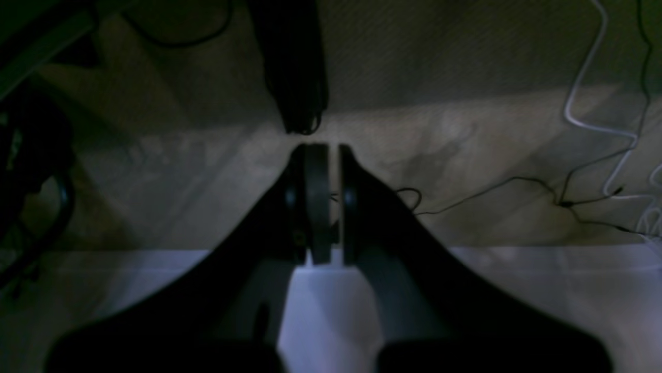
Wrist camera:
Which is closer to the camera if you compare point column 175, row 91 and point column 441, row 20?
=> point column 441, row 20
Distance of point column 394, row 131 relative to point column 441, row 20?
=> 24.3 centimetres
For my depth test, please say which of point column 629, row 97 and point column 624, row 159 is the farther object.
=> point column 624, row 159
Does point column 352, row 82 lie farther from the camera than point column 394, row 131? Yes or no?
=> no
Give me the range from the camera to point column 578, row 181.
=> 74.7 centimetres
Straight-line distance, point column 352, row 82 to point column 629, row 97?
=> 56.7 centimetres
